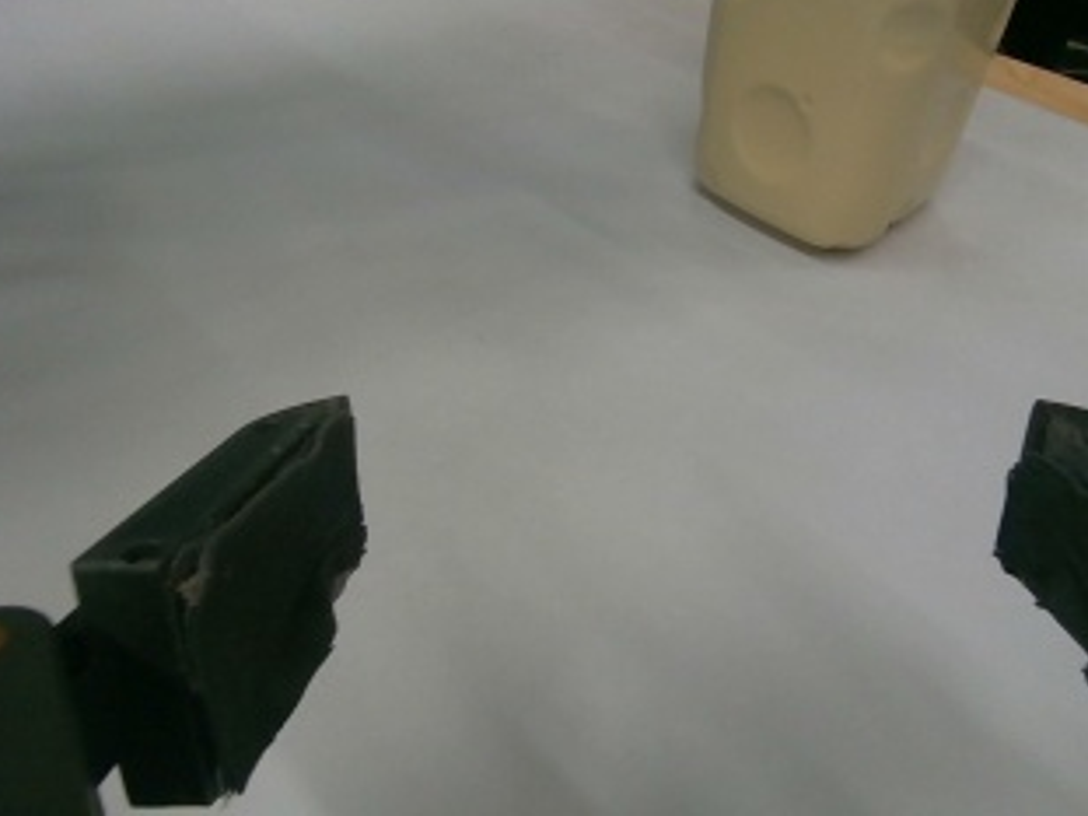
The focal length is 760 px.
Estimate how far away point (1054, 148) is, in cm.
34.6
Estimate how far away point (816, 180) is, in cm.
25.9
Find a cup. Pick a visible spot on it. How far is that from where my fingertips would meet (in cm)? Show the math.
Where the fingertips would meet: at (664, 439), depth ~ 11.2 cm
Cup: at (841, 96), depth ~ 23.6 cm
Ahead = object depth - fingertip depth = 23.6 - 11.2 = 12.4 cm
Right of the fingertips ~ 6.5 cm
Down from the fingertips ~ -9.9 cm
Total distance = sqrt(ahead**2 + right**2 + down**2) = sqrt(12.4**2 + 6.5**2 + (-9.9)**2) = 17.1 cm
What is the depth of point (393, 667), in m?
0.175
